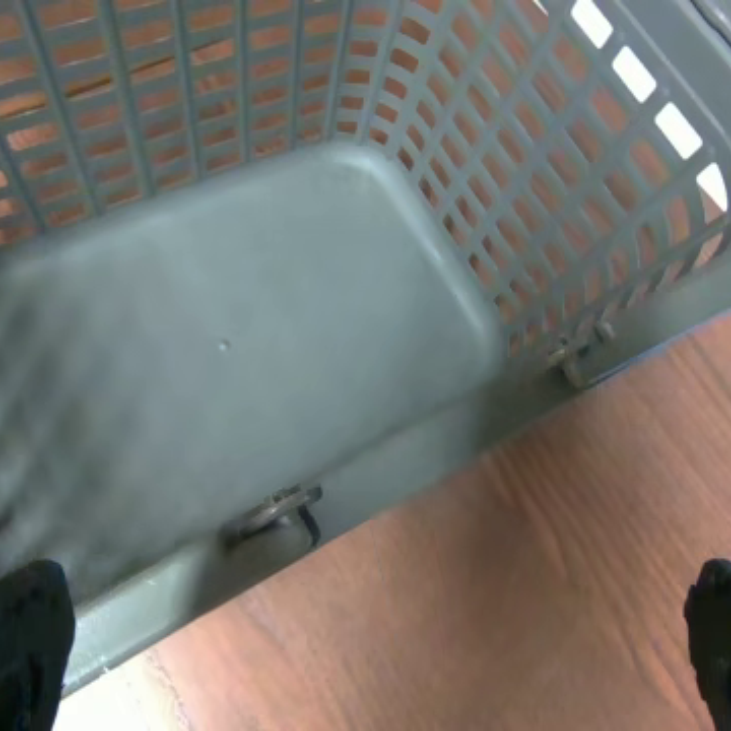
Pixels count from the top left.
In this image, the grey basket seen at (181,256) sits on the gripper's left.
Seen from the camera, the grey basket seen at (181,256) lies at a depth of 47 cm.
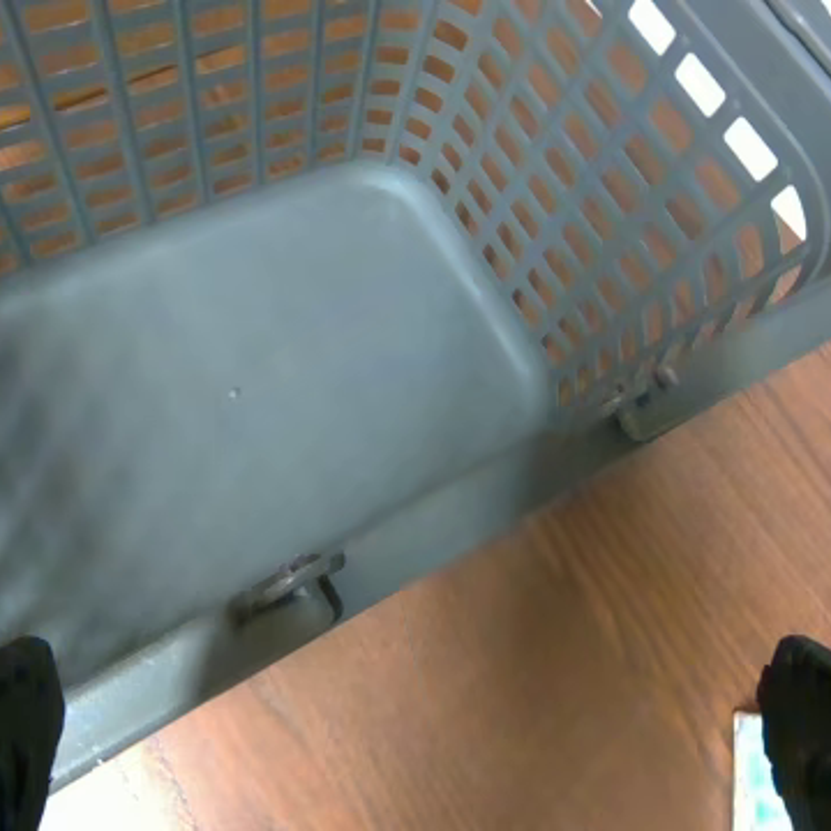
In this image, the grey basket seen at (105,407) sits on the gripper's left.
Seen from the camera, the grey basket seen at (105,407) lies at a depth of 43 cm.
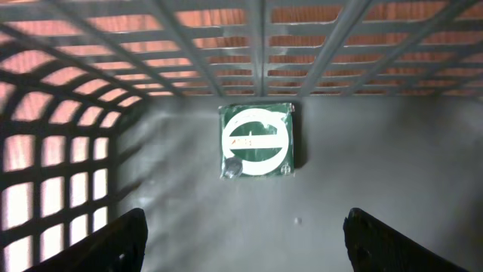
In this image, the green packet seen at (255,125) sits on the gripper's right.
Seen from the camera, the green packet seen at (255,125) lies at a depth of 22 cm.
